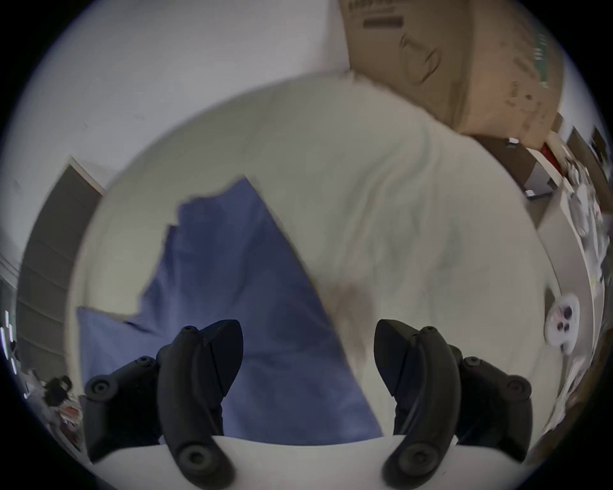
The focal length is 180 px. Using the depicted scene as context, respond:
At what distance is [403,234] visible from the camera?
144mm

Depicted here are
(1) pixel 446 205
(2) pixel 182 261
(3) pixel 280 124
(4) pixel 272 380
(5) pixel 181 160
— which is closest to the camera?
(4) pixel 272 380

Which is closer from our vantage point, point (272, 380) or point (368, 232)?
point (272, 380)

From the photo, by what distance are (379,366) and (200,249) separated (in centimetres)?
19.6

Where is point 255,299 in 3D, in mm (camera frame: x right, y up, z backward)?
(-42, -45, -142)

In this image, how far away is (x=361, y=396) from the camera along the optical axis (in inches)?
3.75

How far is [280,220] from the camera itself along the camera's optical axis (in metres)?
0.175

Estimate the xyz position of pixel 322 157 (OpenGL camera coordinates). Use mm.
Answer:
(21, 109, -209)

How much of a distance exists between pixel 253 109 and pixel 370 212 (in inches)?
16.26

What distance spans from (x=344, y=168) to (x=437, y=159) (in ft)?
0.429

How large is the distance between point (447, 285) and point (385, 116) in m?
0.282

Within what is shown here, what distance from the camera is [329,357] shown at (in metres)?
0.112

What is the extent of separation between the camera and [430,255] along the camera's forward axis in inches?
5.17

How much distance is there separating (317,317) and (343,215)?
0.304 feet

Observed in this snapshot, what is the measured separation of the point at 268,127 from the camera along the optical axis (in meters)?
0.281

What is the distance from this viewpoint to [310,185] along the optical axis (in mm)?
189

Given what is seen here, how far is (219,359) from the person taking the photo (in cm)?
7.3

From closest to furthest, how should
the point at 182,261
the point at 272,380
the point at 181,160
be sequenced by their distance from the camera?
1. the point at 272,380
2. the point at 182,261
3. the point at 181,160

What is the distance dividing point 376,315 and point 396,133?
0.250m

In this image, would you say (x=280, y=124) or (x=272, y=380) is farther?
(x=280, y=124)

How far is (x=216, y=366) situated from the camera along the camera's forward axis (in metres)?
0.068

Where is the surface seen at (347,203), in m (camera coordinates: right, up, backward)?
(0.040, 0.041, -0.169)
